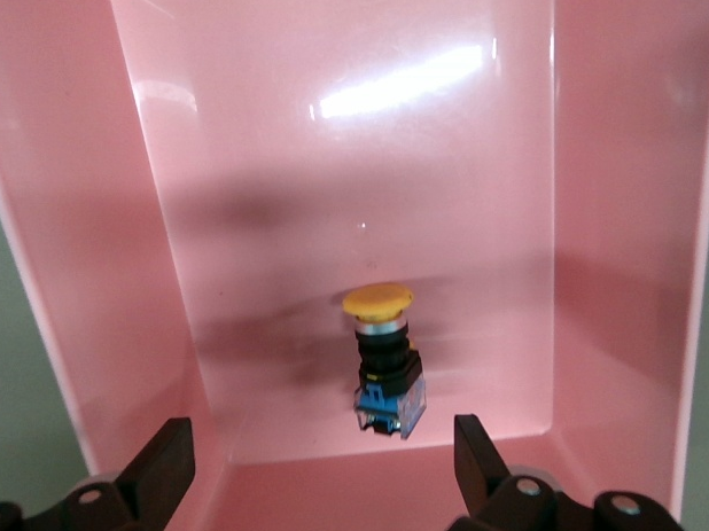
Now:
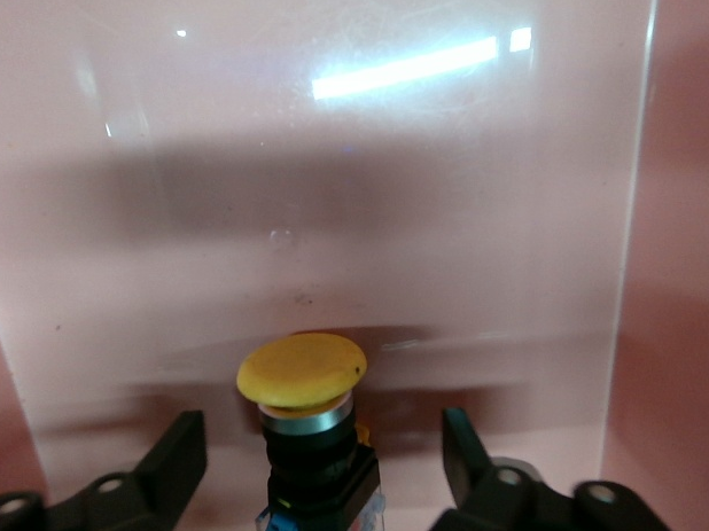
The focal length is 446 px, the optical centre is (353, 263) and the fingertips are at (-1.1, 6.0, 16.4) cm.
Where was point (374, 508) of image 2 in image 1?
[420, 386]
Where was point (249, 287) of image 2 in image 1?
[340, 259]
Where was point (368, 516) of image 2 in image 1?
[417, 389]
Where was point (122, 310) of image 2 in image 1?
[261, 280]
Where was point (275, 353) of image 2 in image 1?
[361, 293]
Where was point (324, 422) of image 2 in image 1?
[393, 327]
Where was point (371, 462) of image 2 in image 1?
[417, 358]
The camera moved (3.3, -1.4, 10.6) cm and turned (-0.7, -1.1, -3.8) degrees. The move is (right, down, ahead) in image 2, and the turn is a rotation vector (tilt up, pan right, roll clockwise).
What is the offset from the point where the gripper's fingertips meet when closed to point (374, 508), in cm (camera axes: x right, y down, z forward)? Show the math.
Match in image 1: (420, 386)
Lens distortion: small
Corrected for the turn = (420, 386) rotated by (0.7, 1.1, 3.8) degrees = (420, 385)
Shift in y = 385 - 508 = -123 px
Pixels from centre = 385 - 263 = 122 px
Depth = (focal length · move down - pixels from centre · move ahead) / shift = (446 · (-1.4) - 122 · 10.6) / (-123) = (-624.4 - 1293.2) / (-123) = -1917.6 / (-123) = 15.6 cm
Right of the camera = (x - centre x) · depth / focal length = (374 - 353) · 15.6 / 446 = 0.7 cm
Down from the camera = (y - centre y) · depth / focal length = (508 - 263) · 15.6 / 446 = 8.6 cm
Offset = (right, down, depth) - fingertips = (0.7, 8.6, 15.6) - (-1.1, 6.0, 16.4) = (1.8, 2.6, -0.8) cm
Between the fingers? no
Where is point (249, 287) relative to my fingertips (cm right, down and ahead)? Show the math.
Match in image 1: (340, 259)
Lens distortion: small
Corrected for the turn = (340, 259) rotated by (0.7, 1.1, 3.8) degrees = (349, 253)
Shift in x = 349 - 249 = 100 px
Pixels from centre = 349 - 353 = -4 px
Depth = (focal length · move right - pixels from centre · move ahead) / shift = (446 · 3.3 - (-4) · 10.6) / 100 = (1471.8 - (-42.4)) / 100 = 1514.2 / 100 = 15.1 cm
Right of the camera = (x - centre x) · depth / focal length = (249 - 353) · 15.1 / 446 = -3.5 cm
Down from the camera = (y - centre y) · depth / focal length = (287 - 263) · 15.1 / 446 = 0.8 cm
Offset = (right, down, depth) - fingertips = (-3.5, 0.8, 15.1) - (-1.1, 6.0, 16.4) = (-2.4, -5.2, -1.3) cm
Between the fingers? no
